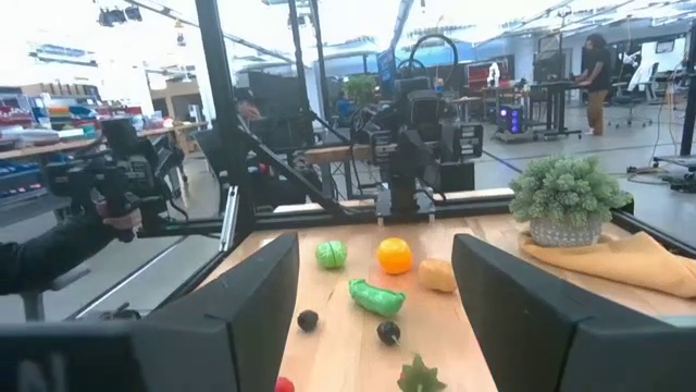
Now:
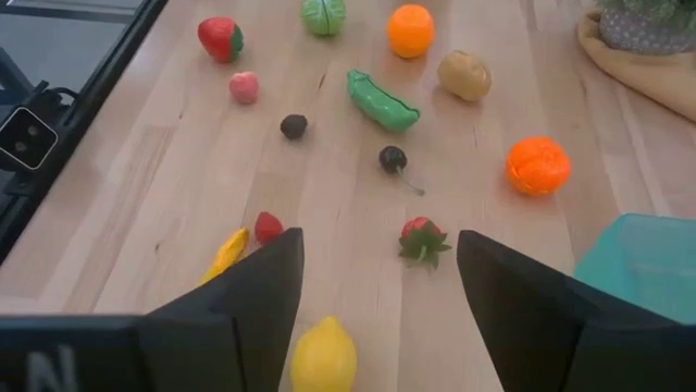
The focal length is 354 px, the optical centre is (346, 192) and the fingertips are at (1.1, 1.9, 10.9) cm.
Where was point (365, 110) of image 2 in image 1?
[364, 304]
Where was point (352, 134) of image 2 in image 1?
[355, 324]
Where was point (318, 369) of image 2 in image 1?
out of view
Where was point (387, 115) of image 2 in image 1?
[380, 302]
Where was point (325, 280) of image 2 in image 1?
out of view
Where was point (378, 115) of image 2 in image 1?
[374, 304]
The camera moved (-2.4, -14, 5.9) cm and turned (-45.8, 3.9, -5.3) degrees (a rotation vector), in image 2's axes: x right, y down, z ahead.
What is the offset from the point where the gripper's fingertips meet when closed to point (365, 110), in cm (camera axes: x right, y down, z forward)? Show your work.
In image 1: (364, 304)
Lens distortion: small
Corrected for the turn = (364, 304) rotated by (45.8, -3.9, 5.3) degrees = (342, 2)
Disparity in y = 2 - 110 = -108 px
Pixels from centre = 2 - 192 = -190 px
Depth = (focal length * move down - pixels from centre * move ahead) / disparity = (354 * (-14) - (-190) * 5.9) / (-108) = (-4956 - (-1121)) / (-108) = -3835 / (-108) = 35.5 cm
Right of the camera = (x - centre x) * depth / focal length = (365 - 346) * 35.5 / 354 = 1.9 cm
Down from the camera = (y - centre y) * depth / focal length = (110 - 192) * 35.5 / 354 = -8.2 cm
Offset = (right, down, depth) - fingertips = (1.9, -8.2, 35.5) - (1.1, 1.9, 10.9) = (0.8, -10.1, 24.6) cm
Between the fingers? no
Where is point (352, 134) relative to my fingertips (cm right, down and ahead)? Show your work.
In image 1: (355, 324)
Lens distortion: small
Corrected for the turn = (355, 324) rotated by (45.8, -3.9, 5.3) degrees = (331, 24)
Disparity in y = 24 - 134 = -110 px
Pixels from centre = 24 - 192 = -168 px
Depth = (focal length * move down - pixels from centre * move ahead) / disparity = (354 * (-14) - (-168) * 5.9) / (-110) = (-4956 - (-991.2)) / (-110) = -3964.8 / (-110) = 36.0 cm
Right of the camera = (x - centre x) * depth / focal length = (352 - 346) * 36.0 / 354 = 0.6 cm
Down from the camera = (y - centre y) * depth / focal length = (134 - 192) * 36.0 / 354 = -5.9 cm
Offset = (right, down, depth) - fingertips = (0.6, -5.9, 36.0) - (1.1, 1.9, 10.9) = (-0.5, -7.8, 25.1) cm
Between the fingers? no
